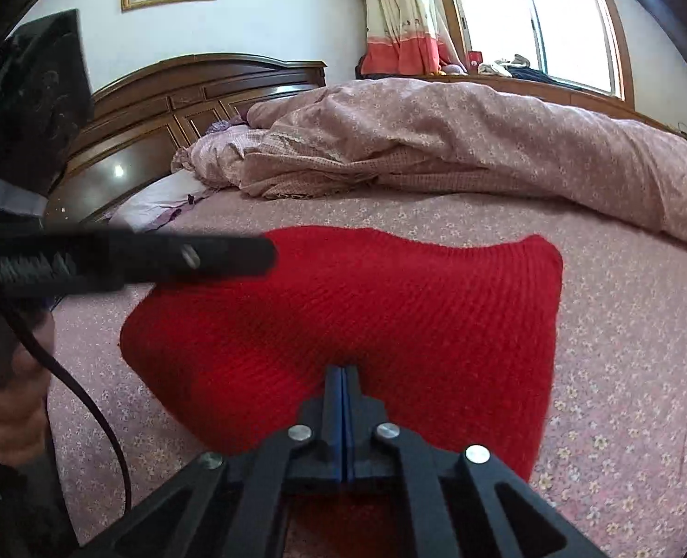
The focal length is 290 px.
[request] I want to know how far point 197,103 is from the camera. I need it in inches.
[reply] Approximately 42 inches.
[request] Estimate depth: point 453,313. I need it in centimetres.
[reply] Approximately 13 centimetres.
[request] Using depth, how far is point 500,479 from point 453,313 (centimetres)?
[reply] Approximately 9 centimetres.
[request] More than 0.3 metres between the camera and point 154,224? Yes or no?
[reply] Yes.
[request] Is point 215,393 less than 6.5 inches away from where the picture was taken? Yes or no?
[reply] Yes.
